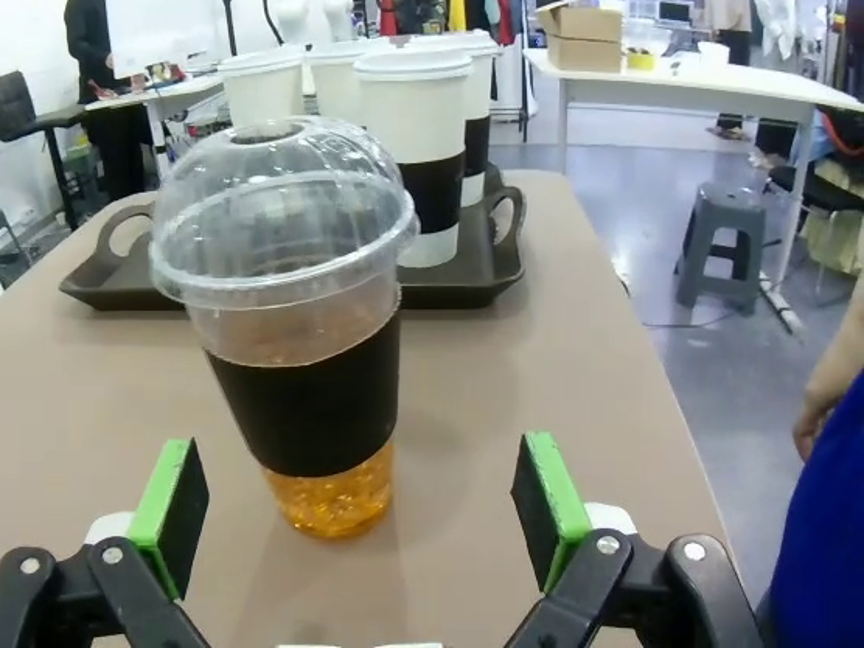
Which side of the iced cup at [285, 221] would you tap to send it away from the middle of the picture, left or right?

Right

To turn away from the tray at [112, 291], should the wrist camera pan left or right?

Right

